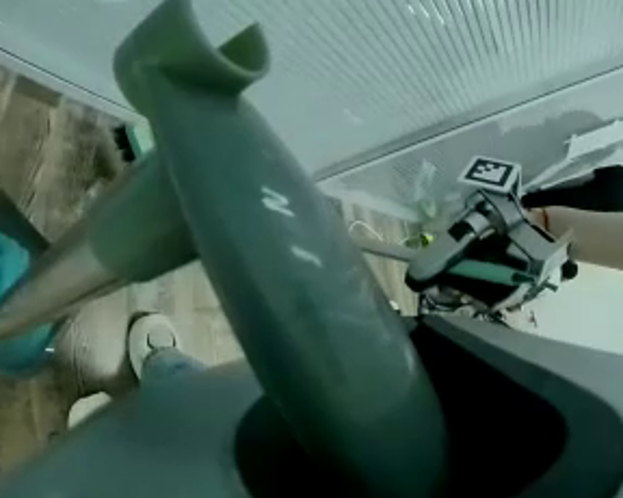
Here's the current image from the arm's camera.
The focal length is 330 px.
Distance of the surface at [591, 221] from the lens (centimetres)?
27.4
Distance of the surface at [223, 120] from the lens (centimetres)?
8.2
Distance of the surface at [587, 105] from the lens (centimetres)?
80.1
